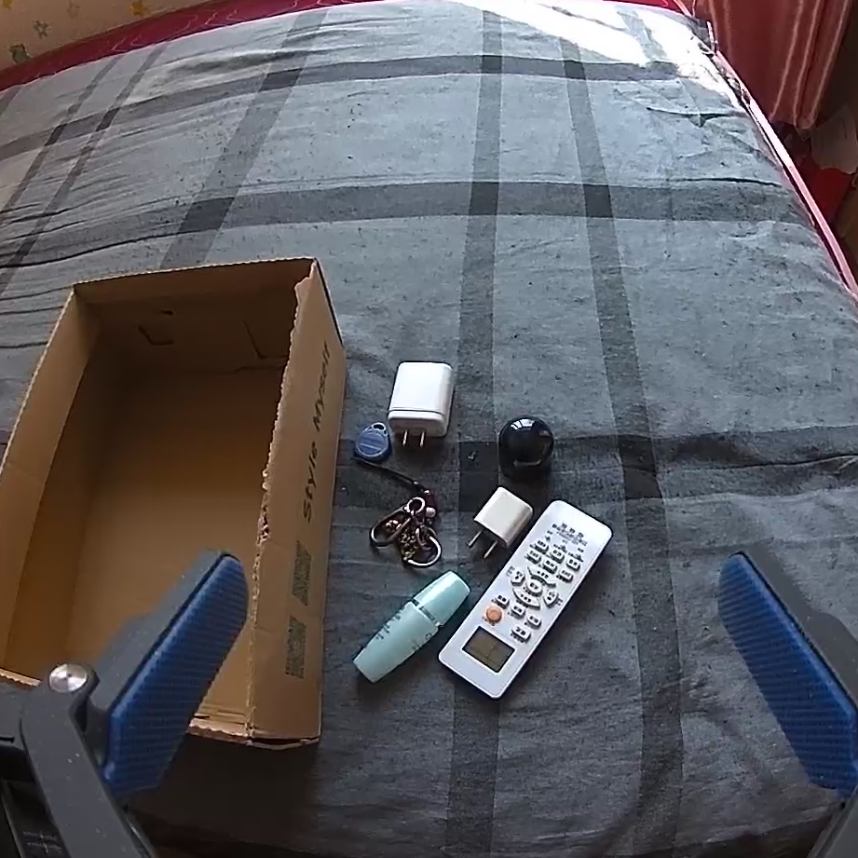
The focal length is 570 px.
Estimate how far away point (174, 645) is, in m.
0.081
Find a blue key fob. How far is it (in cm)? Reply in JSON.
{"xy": [373, 442], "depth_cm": 41.3}
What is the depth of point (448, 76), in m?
0.694
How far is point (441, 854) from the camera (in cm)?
26.1
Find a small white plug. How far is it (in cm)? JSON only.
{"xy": [502, 515], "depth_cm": 36.5}
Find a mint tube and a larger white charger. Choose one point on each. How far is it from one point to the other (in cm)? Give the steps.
Mint tube: pixel (414, 622), depth ≈ 32.7 cm
Larger white charger: pixel (419, 394), depth ≈ 41.5 cm
Offset across the image ≈ 13.8 cm
Depth offset = 41.5 - 32.7 = 8.8 cm
Distance = √(offset across the image² + depth offset²) = √(13.8² + 8.8²) = 16.4 cm
